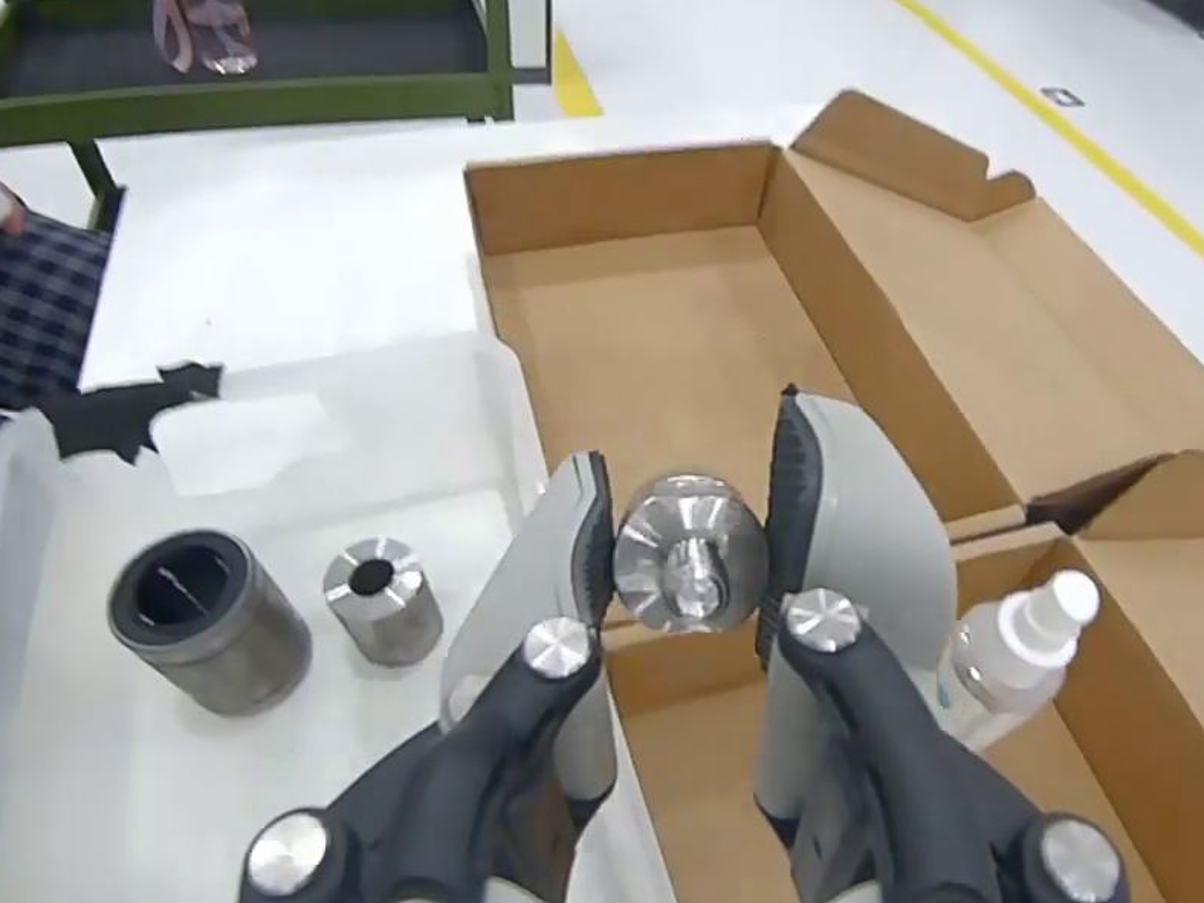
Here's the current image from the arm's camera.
Input: Compared with the right side of the image, does the left side show less or more of the white bottle near (x=1009, y=648)?
Output: less
Input: To make the small steel cylinder near (x=382, y=604)'s bounding box enclose the white bottle near (x=1009, y=648) as well, do you extend it on the left or right side?
Output: right
